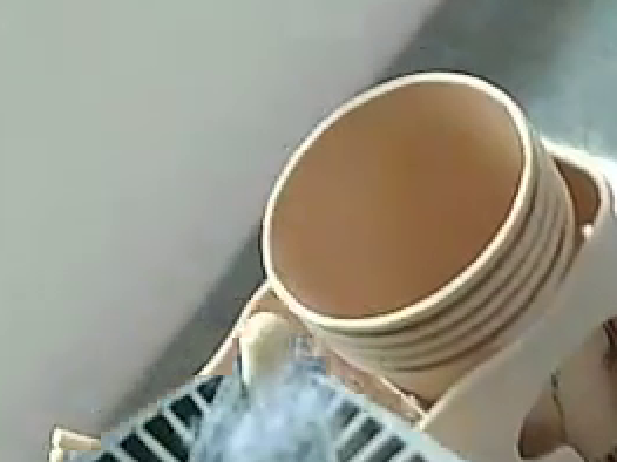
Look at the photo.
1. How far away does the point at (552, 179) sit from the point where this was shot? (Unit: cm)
25.4 cm
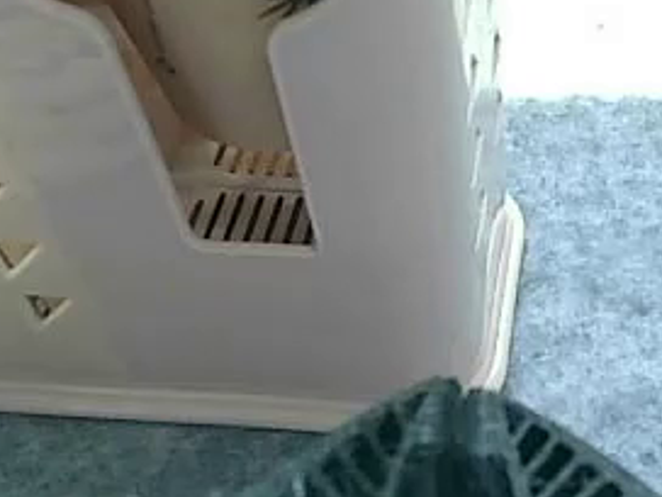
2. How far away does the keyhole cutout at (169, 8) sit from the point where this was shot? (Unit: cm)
16.1 cm
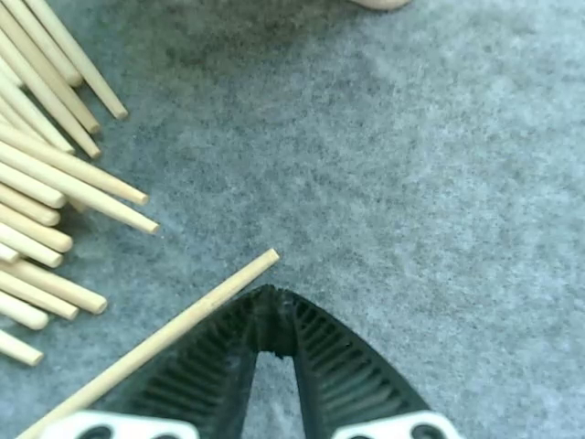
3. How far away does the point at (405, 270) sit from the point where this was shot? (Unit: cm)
14.2 cm
